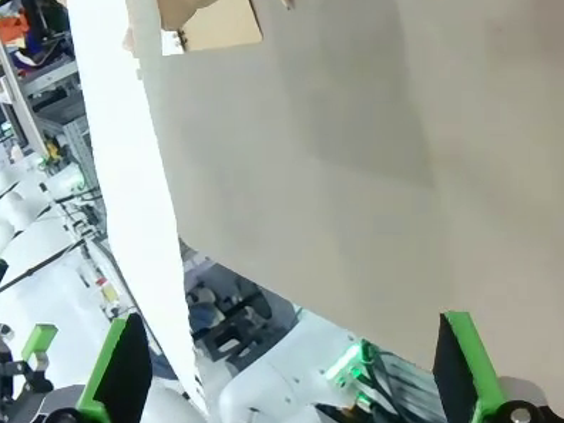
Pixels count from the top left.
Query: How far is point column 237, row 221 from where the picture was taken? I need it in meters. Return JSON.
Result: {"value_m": 0.645}
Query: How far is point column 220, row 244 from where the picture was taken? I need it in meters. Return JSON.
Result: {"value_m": 0.740}
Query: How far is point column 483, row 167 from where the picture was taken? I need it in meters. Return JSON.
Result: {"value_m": 0.295}
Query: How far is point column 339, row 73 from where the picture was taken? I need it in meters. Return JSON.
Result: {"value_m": 0.352}
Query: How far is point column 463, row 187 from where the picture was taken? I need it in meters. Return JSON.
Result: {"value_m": 0.316}
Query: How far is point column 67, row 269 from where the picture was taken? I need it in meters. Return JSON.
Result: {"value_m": 2.676}
